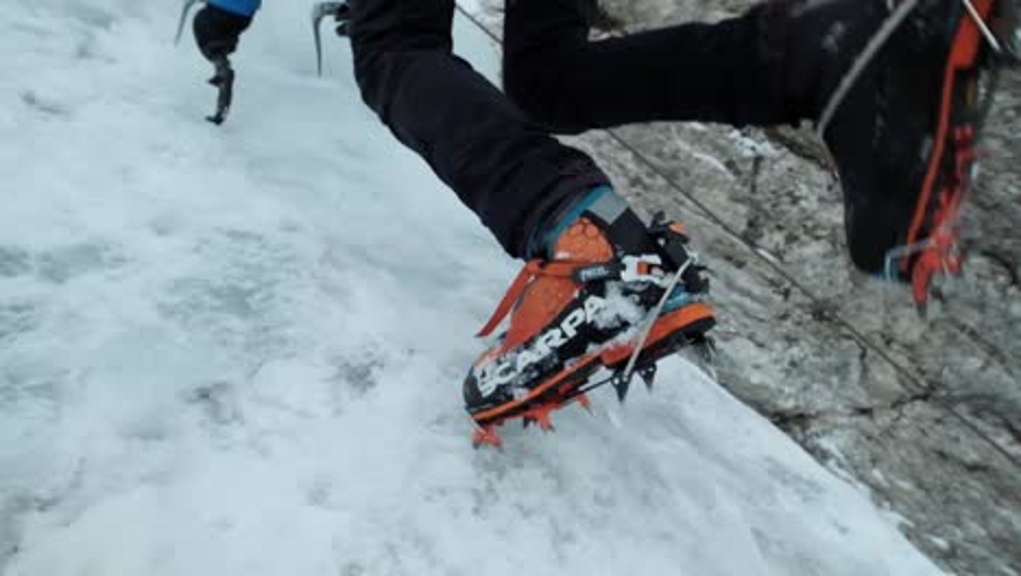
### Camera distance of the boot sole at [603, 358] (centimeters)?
About 119.2 cm from the camera.

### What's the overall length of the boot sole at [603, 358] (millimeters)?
It's 288 mm long.

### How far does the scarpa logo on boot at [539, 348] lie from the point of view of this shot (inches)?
The depth is 47.7 in.

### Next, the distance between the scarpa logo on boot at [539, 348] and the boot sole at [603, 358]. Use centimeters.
The distance is about 7.4 cm.

